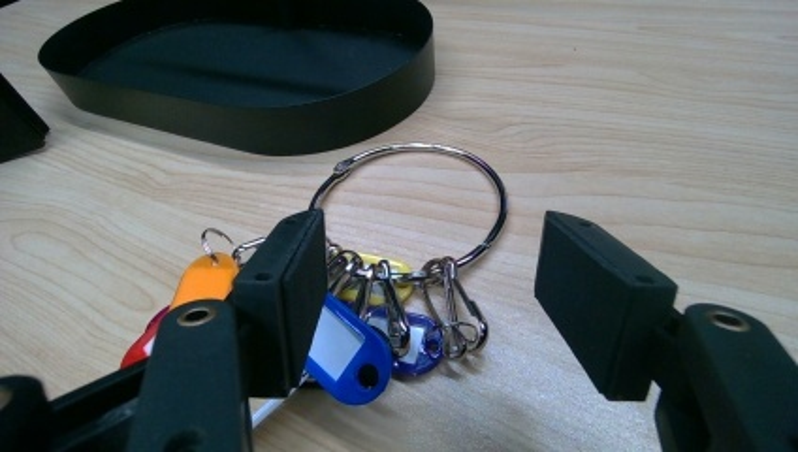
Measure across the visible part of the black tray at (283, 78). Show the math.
True size: about 24.3 cm
Edge pixels: (51, 77), (433, 77)
Size in pixels = 433 - 51 = 382 px
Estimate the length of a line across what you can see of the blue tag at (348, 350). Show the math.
True size: about 2.1 cm
Edge pixels: (320, 382), (370, 326)
Size in pixels = sqrt((370 - 320)^2 + (382 - 326)^2) = 75 px
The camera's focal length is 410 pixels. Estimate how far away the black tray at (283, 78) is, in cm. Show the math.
Distance = focal length * true size / size in pixels = 410 * 24.3 / 382 = 26.1 cm
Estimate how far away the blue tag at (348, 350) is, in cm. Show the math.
Distance = focal length * true size / size in pixels = 410 * 2.1 / 75 = 11.5 cm
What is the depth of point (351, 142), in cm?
21.9
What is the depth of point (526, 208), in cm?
17.7
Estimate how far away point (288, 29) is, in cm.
33.2
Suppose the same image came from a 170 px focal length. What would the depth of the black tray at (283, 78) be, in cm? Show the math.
Distance = focal length * true size / size in pixels = 170 * 24.3 / 382 = 10.8 cm
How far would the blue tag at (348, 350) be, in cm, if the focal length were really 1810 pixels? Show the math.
Distance = focal length * true size / size in pixels = 1810 * 2.1 / 75 = 50.7 cm
